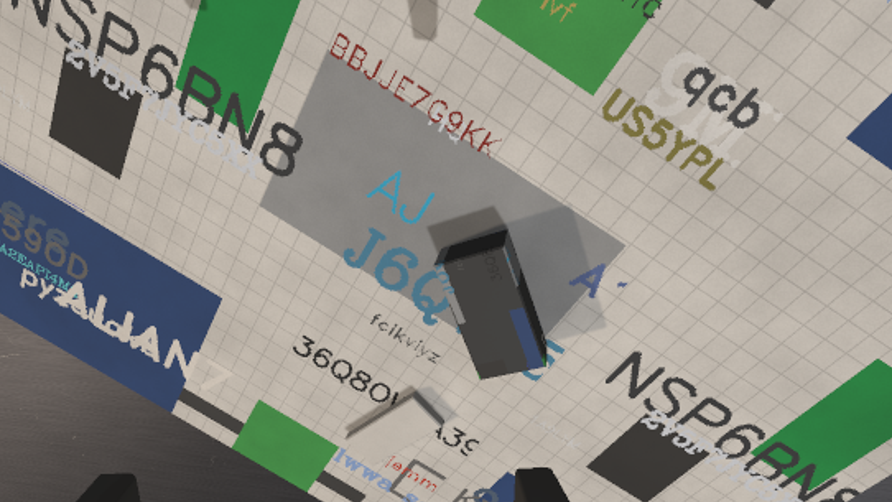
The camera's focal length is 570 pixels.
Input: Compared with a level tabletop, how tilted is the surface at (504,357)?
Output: 0 deg
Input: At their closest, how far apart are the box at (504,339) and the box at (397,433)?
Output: 42 mm
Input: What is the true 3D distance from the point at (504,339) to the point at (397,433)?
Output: 91 mm
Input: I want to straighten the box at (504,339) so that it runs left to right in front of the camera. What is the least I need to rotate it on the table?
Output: 69 deg
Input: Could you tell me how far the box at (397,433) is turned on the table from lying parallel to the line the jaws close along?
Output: 42 deg
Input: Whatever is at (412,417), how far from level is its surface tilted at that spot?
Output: 0 deg
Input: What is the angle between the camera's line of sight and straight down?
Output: 25 deg
